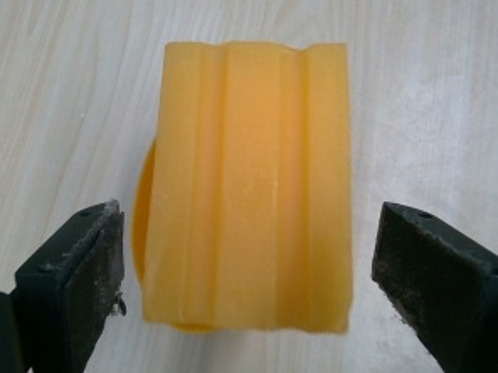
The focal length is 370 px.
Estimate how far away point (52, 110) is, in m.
0.237
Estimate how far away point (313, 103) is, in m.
0.132
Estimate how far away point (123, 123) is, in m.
0.231
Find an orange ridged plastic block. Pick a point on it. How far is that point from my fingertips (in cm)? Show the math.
Where the fingertips would meet: at (248, 226), depth ≈ 11.4 cm
Orange ridged plastic block: at (248, 180), depth ≈ 12.8 cm
Forward = object depth - fingertip depth = 12.8 - 11.4 = 1.4 cm
Right of the fingertips ≈ 0.1 cm
Down from the fingertips ≈ -1.5 cm
Distance = √(forward² + right² + down²) = √(1.4² + 0.1² + (-1.5)²) = 2.1 cm
